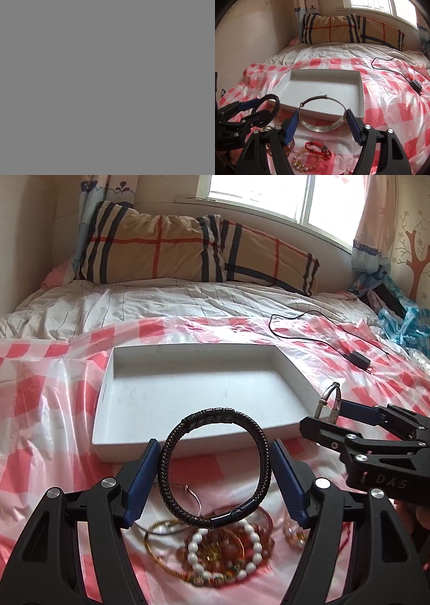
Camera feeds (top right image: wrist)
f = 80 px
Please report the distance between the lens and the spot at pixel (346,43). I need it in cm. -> 65.7 cm.
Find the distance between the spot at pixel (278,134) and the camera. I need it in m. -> 0.062 m.
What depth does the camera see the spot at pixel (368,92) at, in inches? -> 8.9 in.
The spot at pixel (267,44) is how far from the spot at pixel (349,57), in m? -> 0.834 m.
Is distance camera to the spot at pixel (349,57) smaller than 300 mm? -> No.
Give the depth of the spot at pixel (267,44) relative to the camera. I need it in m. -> 0.649 m.
